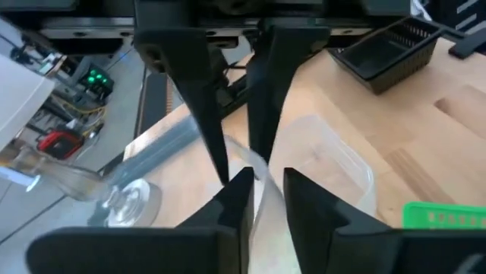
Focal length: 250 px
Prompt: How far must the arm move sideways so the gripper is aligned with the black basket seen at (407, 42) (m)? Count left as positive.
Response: -0.246

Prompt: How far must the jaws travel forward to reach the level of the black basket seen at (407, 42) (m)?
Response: 0.320

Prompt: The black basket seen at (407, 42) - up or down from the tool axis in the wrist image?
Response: up

